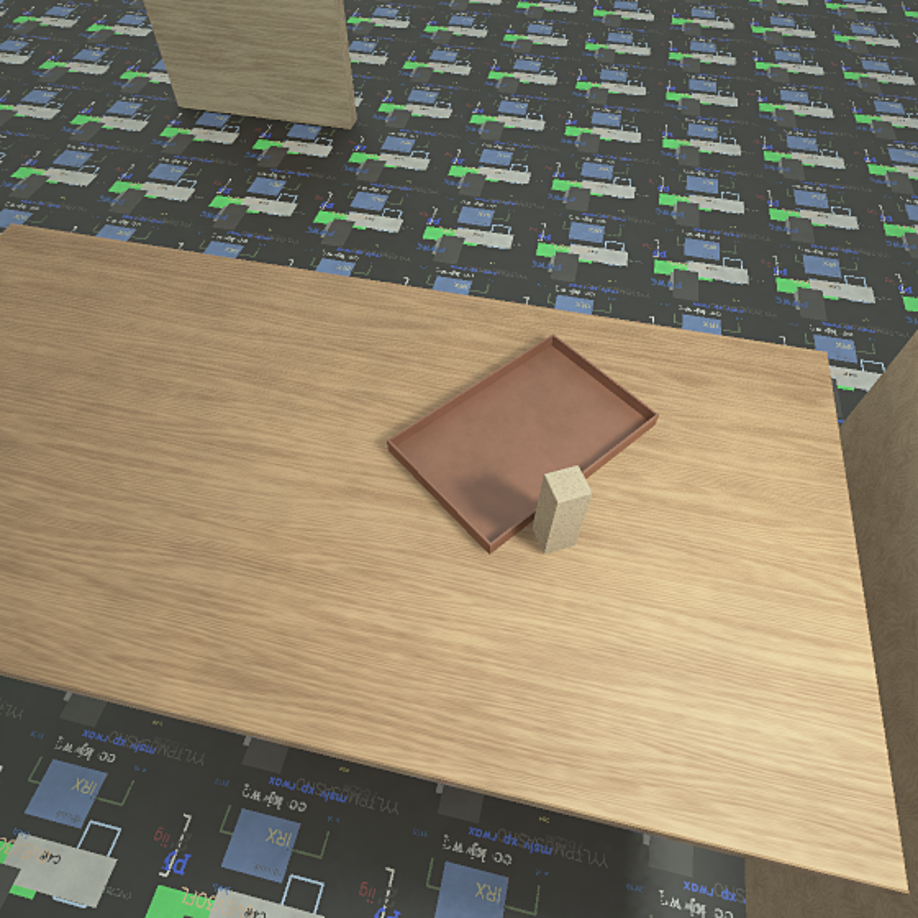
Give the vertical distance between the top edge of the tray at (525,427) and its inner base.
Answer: About 0.019 m
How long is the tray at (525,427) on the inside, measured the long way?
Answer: About 0.295 m
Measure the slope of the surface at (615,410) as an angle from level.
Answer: About 0°
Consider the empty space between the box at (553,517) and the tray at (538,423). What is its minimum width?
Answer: About 0.006 m
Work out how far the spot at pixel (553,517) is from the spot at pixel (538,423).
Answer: About 0.209 m
